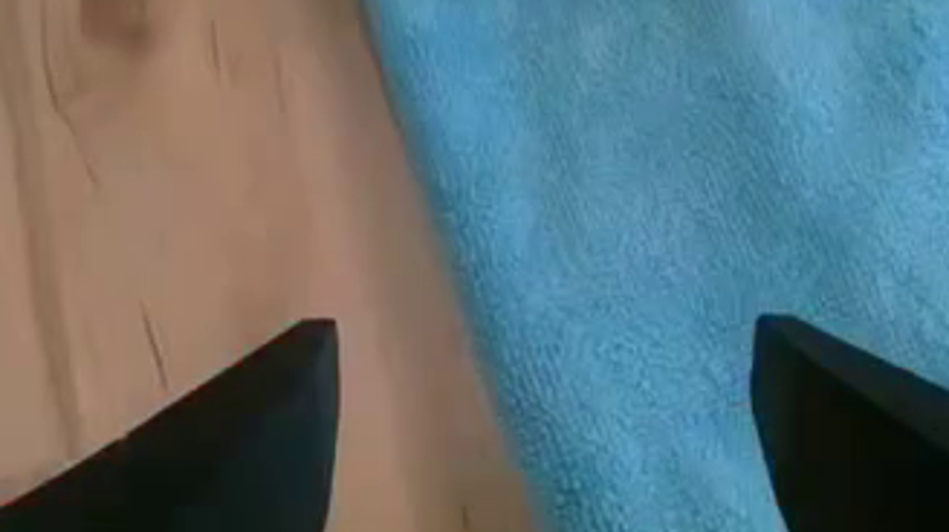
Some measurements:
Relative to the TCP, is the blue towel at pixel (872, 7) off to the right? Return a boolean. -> true
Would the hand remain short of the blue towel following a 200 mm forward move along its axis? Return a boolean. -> false
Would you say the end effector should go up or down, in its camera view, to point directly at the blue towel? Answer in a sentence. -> Judging by the wrist camera, the tool tip reaches alignment with the blue towel by moving up.
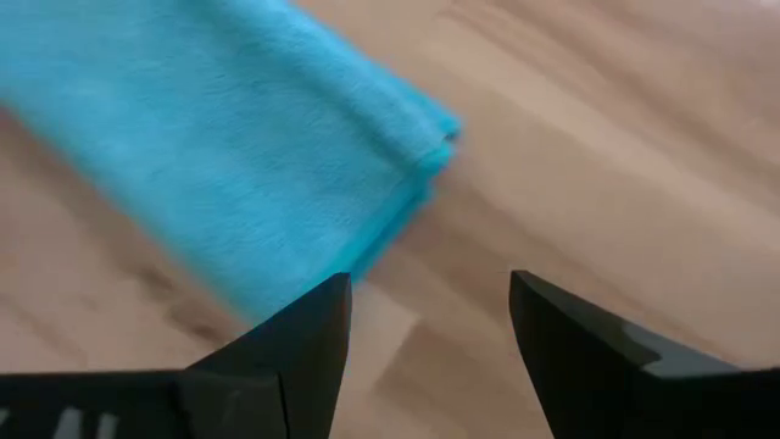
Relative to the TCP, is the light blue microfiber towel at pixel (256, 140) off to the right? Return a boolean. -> false
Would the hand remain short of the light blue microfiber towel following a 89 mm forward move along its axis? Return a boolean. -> false
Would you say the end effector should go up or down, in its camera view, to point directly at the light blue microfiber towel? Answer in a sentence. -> Judging by the wrist camera, the tool tip reaches alignment with the light blue microfiber towel by moving up.
